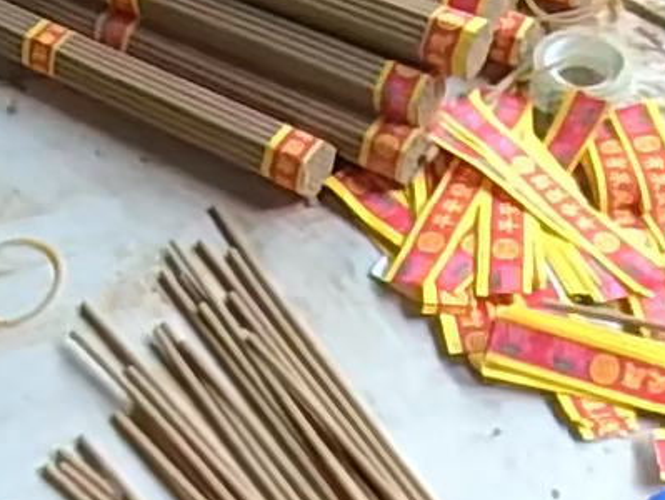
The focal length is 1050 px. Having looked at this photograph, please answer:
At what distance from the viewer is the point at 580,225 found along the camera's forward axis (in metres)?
0.436

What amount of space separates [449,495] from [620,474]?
6.1 centimetres

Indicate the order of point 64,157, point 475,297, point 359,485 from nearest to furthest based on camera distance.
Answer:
point 359,485 < point 475,297 < point 64,157

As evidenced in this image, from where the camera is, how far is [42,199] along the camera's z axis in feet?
1.554

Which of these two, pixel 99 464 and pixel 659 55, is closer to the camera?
pixel 99 464

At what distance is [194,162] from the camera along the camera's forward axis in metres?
0.476

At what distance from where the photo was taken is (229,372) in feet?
1.338

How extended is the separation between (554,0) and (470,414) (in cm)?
23.0

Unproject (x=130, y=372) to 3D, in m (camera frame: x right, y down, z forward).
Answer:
(-0.078, 0.048, 0.411)

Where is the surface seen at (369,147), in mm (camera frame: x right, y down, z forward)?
(16, -44, 447)

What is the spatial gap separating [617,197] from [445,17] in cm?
10.4

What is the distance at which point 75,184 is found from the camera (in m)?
0.478

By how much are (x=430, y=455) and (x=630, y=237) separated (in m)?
0.127

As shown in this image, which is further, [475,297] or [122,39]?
[122,39]

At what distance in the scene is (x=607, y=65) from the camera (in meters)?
0.484

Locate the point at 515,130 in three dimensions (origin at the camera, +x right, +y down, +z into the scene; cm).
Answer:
(8.2, -5.3, 46.8)

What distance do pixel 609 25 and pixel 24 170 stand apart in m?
0.291

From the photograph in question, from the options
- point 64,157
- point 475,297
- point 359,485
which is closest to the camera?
point 359,485

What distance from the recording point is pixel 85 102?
49.6 centimetres

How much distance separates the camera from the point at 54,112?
1.645ft

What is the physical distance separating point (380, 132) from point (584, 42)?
4.45 inches

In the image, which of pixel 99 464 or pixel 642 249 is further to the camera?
pixel 642 249

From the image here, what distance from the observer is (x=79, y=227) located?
459 mm
